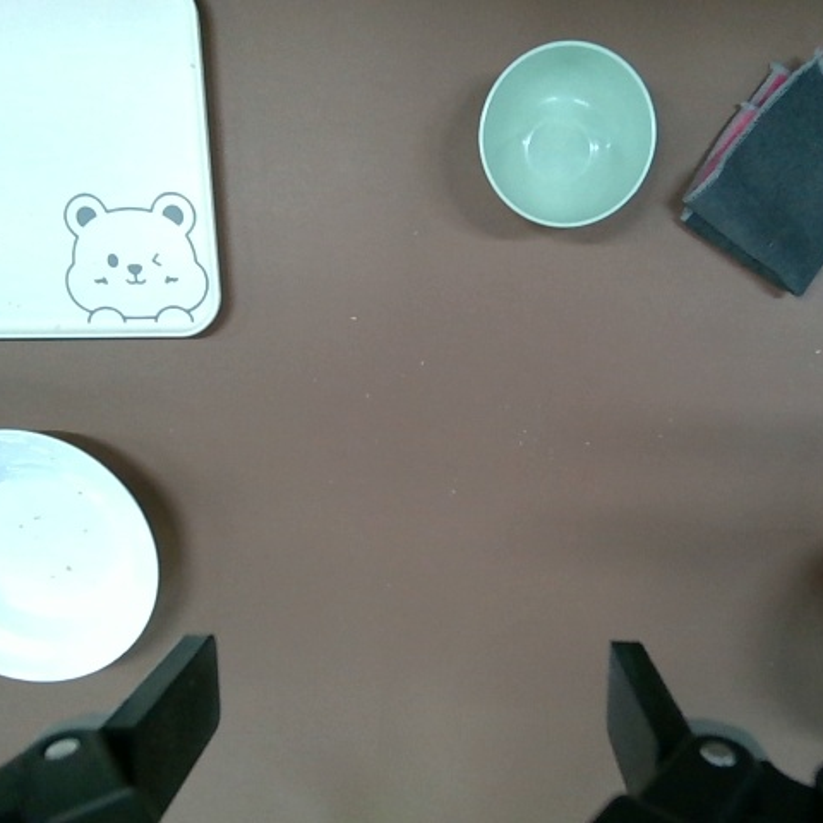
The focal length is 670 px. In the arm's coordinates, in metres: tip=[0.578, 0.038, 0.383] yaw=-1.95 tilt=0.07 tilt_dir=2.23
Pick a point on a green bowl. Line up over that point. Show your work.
Green bowl: at (570, 115)
Spot straight below the gripper: (461, 403)
Gap right in the picture ≈ 0.082 m
Gap up in the picture ≈ 0.217 m
Picture right, in the arm's axes = (cos(yaw), sin(yaw)) = (cos(-1.95), sin(-1.95)) = (-0.370, -0.929)
Picture up, in the arm's axes = (-sin(yaw), cos(yaw)) = (0.929, -0.370)
Move = gap right × picture right + gap up × picture up = 0.082 × (-0.370, -0.929) + 0.217 × (0.929, -0.370) = (0.171, -0.156) m
New position = tip + move = (0.578, 0.038) + (0.171, -0.156) = (0.749, -0.118) m
Distance to move = √(0.171² + (-0.156)²) = 0.231 m
Lined up before moving (within 0.02 m)? 0.231 ≥ 0.02, so no
